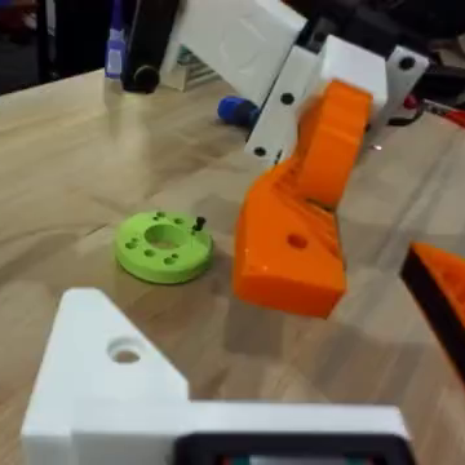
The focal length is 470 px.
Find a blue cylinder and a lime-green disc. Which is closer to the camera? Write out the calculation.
Blue cylinder: at (233, 109), depth ~ 67.2 cm
Lime-green disc: at (164, 246), depth ~ 44.4 cm
Compare the depths: 44.4 < 67.2
Answer: lime-green disc
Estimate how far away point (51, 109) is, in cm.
66.0
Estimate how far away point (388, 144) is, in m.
0.713
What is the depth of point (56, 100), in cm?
69.1
